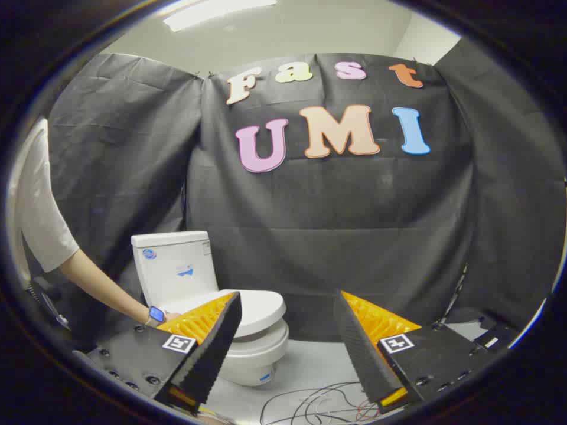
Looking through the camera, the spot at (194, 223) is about 102 cm away.
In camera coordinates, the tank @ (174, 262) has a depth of 65 cm.
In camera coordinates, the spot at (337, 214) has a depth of 79 cm.
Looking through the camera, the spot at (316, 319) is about 81 cm away.
